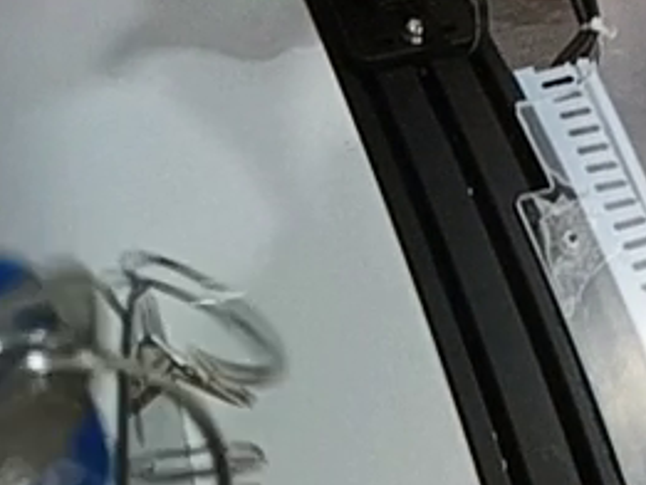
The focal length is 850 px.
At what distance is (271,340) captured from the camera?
36.9 cm

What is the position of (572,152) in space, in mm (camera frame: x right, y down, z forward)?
(126, -46, 415)

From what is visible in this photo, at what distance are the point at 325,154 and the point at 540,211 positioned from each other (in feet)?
0.353

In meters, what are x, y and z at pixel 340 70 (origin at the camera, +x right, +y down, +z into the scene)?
(0.010, -0.090, 0.444)

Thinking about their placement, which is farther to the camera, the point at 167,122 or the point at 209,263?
the point at 167,122

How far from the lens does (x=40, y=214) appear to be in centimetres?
40.4

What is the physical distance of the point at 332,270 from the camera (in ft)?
1.264

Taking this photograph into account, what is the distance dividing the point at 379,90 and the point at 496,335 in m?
0.144

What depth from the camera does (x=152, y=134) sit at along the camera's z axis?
42.6 centimetres

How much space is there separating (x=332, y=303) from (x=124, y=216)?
0.110 meters

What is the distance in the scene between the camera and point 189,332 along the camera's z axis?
372 mm

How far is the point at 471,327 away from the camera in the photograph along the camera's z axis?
371 mm

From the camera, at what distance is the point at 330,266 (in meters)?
0.387

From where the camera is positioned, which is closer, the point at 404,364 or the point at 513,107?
the point at 404,364

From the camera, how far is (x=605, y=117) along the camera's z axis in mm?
425

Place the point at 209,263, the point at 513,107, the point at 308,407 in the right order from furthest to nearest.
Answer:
the point at 513,107 > the point at 209,263 > the point at 308,407

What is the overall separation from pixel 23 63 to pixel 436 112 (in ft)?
0.754

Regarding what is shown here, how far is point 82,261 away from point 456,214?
17.8 cm

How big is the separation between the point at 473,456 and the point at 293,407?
0.079 metres

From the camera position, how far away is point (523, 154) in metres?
0.415

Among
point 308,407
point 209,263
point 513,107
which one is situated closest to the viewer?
point 308,407

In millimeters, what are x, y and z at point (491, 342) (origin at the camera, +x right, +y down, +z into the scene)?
(74, 43, 367)

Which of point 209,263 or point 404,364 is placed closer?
point 404,364
